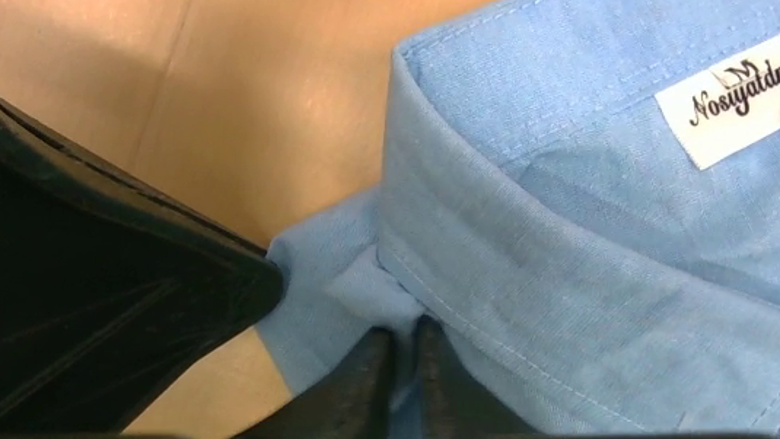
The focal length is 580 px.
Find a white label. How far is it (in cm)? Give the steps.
Pixel: (741, 99)
Edges: (724, 60), (764, 136)
Size in pixels = √((764 - 724)² + (136 - 60)²) = 86 px
Physical size ≈ 1.9 cm
Distance = focal length · physical size / size in pixels = 580 · 1.9 / 86 = 12.8 cm
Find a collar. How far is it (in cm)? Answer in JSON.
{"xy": [569, 244], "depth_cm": 12.0}
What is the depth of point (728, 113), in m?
0.126
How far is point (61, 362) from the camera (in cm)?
9.8
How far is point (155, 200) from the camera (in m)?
0.115
